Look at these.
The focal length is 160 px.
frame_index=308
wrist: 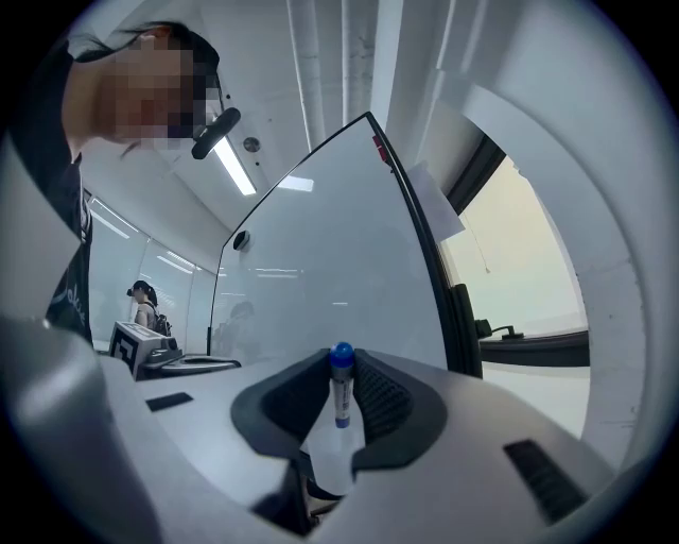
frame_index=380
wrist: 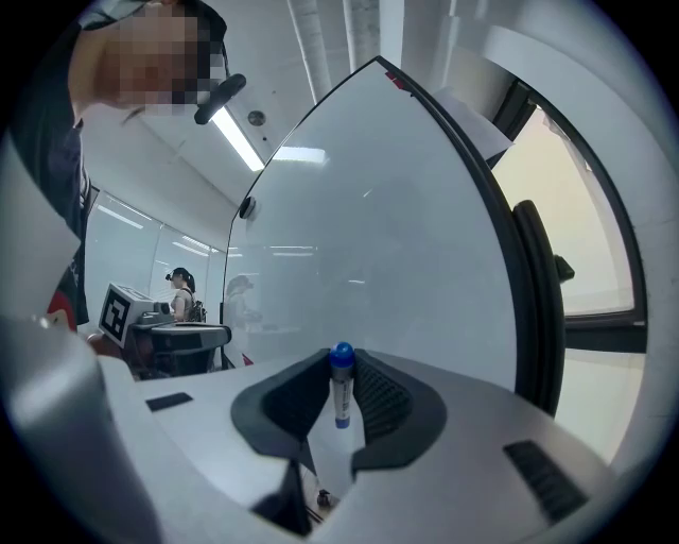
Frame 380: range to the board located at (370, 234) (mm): 199
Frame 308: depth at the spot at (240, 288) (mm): 614
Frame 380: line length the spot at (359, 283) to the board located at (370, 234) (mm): 64
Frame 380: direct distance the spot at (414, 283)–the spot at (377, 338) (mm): 76
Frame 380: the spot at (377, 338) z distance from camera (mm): 174
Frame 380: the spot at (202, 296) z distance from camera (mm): 2585
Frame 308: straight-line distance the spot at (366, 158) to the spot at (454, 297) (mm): 358
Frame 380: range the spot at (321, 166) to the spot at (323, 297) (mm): 269
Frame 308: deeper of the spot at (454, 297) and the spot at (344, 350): spot at (454, 297)
